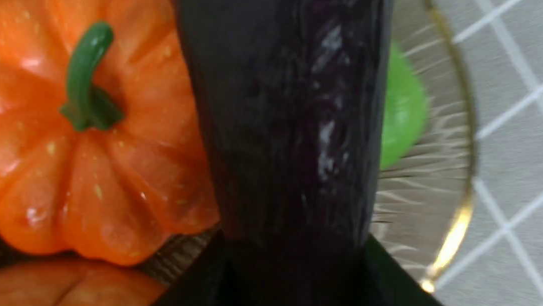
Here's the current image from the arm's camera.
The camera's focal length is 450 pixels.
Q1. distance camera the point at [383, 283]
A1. The depth is 0.085 m.

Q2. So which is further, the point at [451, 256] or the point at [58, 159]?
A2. The point at [451, 256] is the farther one.

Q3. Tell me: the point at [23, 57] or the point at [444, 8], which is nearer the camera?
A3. The point at [23, 57] is nearer.

